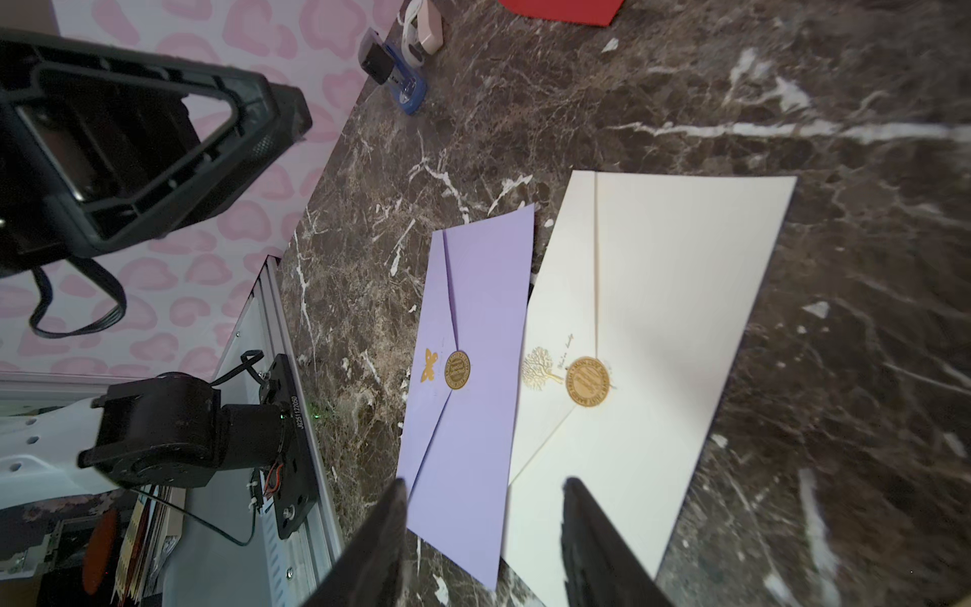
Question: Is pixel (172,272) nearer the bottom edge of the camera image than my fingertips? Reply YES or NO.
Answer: NO.

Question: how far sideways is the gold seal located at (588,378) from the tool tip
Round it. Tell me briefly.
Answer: Around 0.06 m to the right.

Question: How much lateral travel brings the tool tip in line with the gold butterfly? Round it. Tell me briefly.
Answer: Roughly 0.04 m to the left for the gold butterfly.

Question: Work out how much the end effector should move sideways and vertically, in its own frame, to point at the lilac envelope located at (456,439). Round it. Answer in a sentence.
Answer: The sideways and vertical offset from the gripper's axis to the lilac envelope located at (456,439) is 0.02 m to the left and 0.10 m down.

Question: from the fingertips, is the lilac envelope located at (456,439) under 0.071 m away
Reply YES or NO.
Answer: NO

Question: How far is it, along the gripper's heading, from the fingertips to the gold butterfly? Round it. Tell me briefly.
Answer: About 0.16 m along the axis.

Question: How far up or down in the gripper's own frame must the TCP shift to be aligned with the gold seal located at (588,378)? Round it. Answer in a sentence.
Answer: For the arm to point straight at the gold seal located at (588,378), its up/down shift in the gripper's frame is 0.03 m down.

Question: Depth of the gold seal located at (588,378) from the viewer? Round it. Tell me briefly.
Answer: Approximately 0.19 m.

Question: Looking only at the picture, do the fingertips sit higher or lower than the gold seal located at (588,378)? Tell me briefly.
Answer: The fingertips are lower in the picture.

